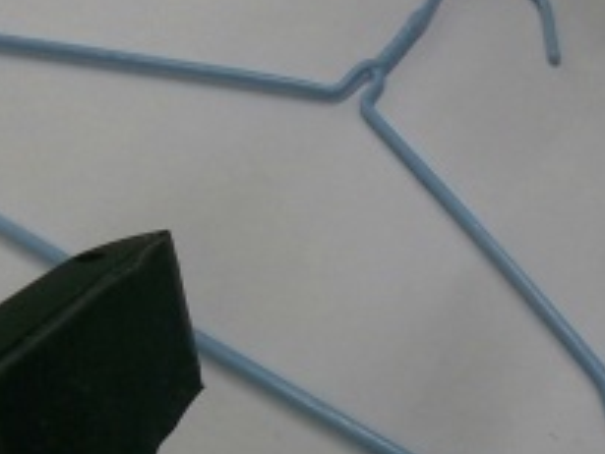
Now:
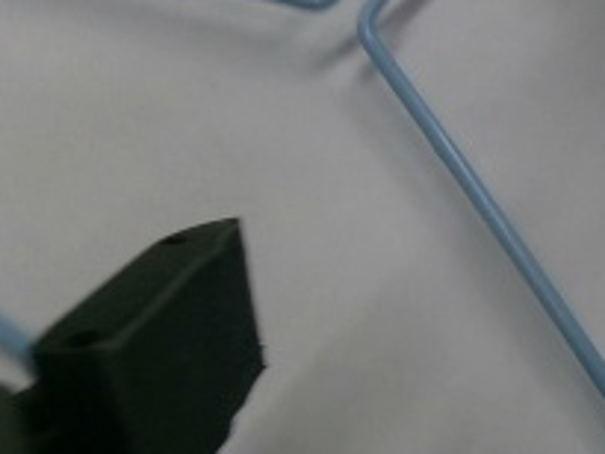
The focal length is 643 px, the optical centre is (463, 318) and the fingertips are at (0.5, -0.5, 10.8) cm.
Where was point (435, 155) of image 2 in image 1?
[427, 194]
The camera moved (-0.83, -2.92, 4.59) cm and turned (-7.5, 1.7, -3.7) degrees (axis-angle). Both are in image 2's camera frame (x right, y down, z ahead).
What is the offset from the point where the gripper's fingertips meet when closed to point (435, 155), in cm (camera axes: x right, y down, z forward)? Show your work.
Match in image 1: (427, 194)
Lens distortion: small
Corrected for the turn = (427, 194) rotated by (7.5, -1.7, 3.7) degrees = (417, 101)
Disparity in y = 101 - 155 = -54 px
Pixels from centre = 101 - 318 = -217 px
Depth = (focal length * move down - pixels from centre * move ahead) / disparity = (643 * (-2.92) - (-217) * 4.59) / (-54) = (-1877.56 - (-996.03)) / (-54) = -881.53 / (-54) = 16.3 cm
Right of the camera = (x - centre x) * depth / focal length = (435 - 463) * 16.3 / 643 = -0.7 cm
Down from the camera = (y - centre y) * depth / focal length = (155 - 318) * 16.3 / 643 = -4.1 cm
Offset = (right, down, depth) - fingertips = (-0.7, -4.1, 16.3) - (0.5, -0.5, 10.8) = (-1.2, -3.6, 5.5) cm
Is that point where the fingertips would close? no
